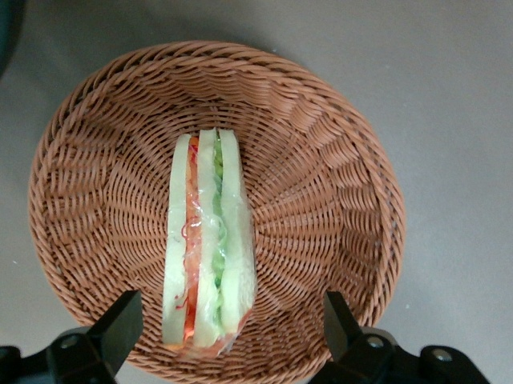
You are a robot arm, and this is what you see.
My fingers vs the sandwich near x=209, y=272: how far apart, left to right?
Left: 18 mm
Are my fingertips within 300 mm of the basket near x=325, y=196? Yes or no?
Yes
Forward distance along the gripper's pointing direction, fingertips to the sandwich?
28 mm
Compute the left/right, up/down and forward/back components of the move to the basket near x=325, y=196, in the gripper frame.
Right: 69 mm / up: 35 mm / forward: 108 mm
